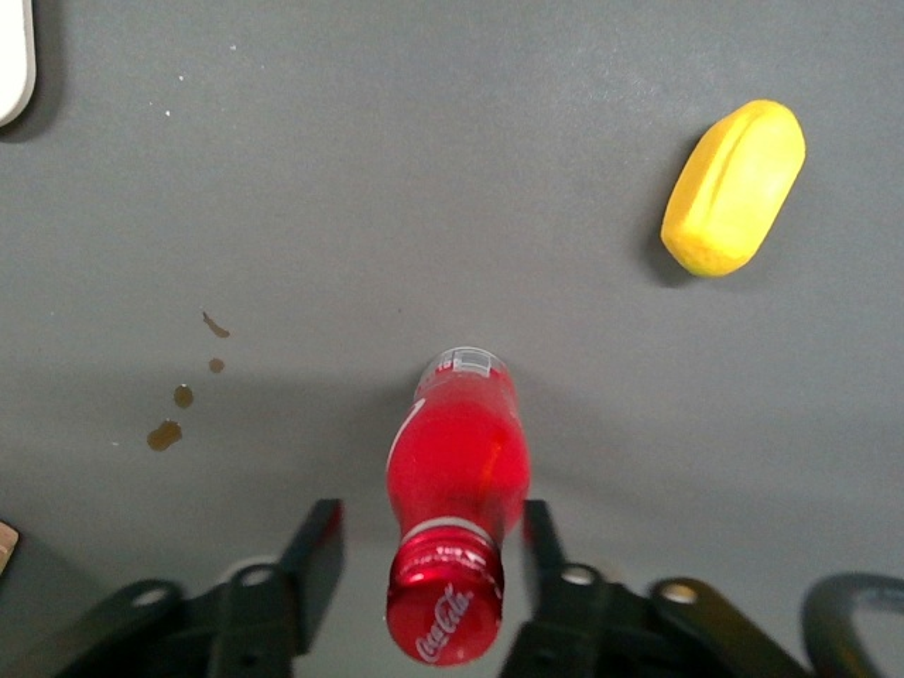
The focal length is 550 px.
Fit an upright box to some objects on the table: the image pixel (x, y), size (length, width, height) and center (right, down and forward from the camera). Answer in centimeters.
yellow plastic corn: [736, 181]; [8.0, 3.9, 4.6]; [12.9, -7.1, 25.9] cm

